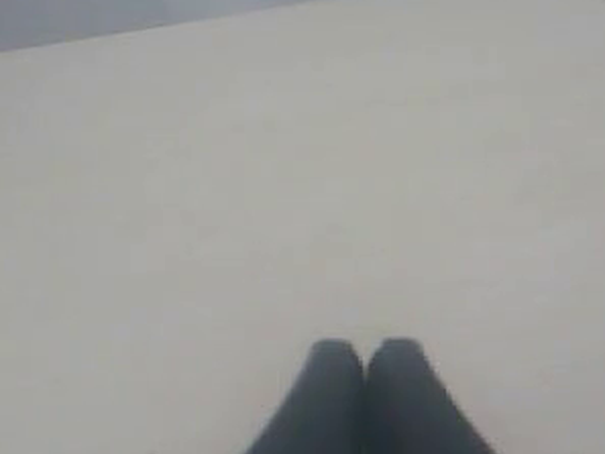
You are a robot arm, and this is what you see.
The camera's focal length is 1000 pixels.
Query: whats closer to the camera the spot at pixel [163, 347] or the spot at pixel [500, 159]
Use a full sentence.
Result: Between the spot at pixel [163, 347] and the spot at pixel [500, 159], the one that comes first in depth is the spot at pixel [163, 347].
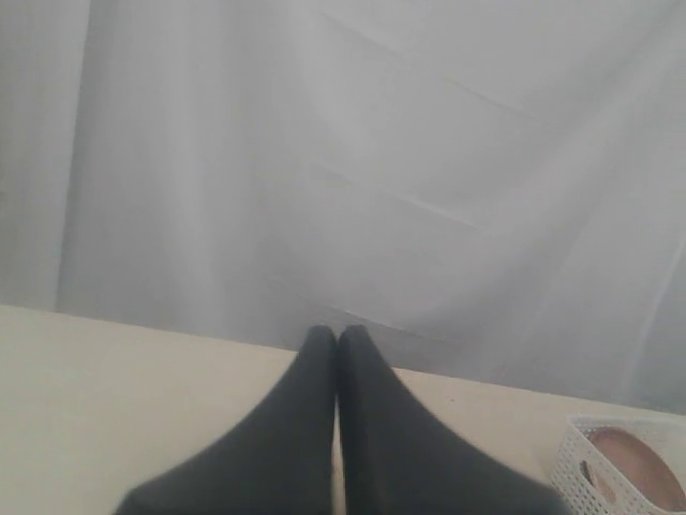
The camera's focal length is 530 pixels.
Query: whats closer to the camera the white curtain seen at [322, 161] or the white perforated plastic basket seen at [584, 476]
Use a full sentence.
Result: Between the white curtain seen at [322, 161] and the white perforated plastic basket seen at [584, 476], the one that comes first in depth is the white perforated plastic basket.
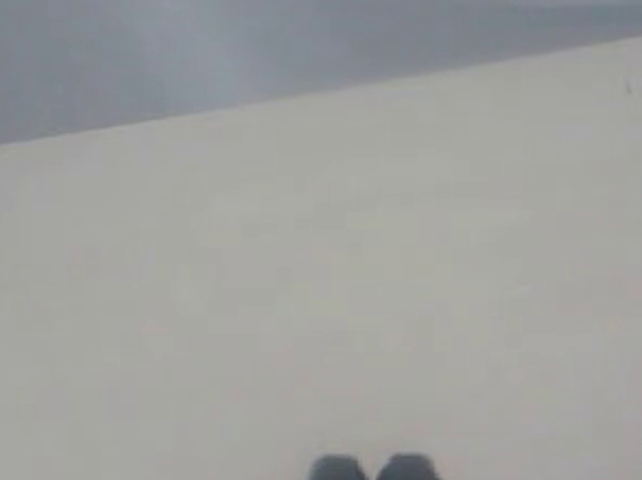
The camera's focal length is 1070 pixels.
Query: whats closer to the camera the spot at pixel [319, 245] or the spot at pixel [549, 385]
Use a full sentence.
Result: Between the spot at pixel [319, 245] and the spot at pixel [549, 385], the one that comes first in depth is the spot at pixel [549, 385].
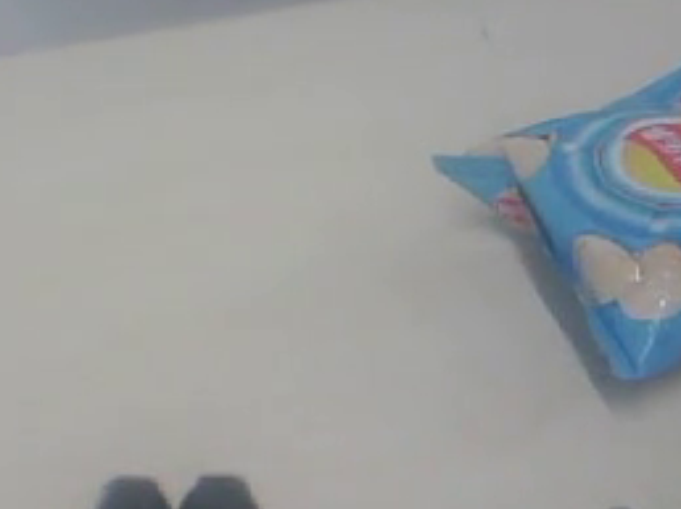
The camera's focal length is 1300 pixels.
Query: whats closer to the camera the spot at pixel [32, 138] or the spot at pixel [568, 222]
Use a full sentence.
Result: Between the spot at pixel [32, 138] and the spot at pixel [568, 222], the one that comes first in depth is the spot at pixel [568, 222].
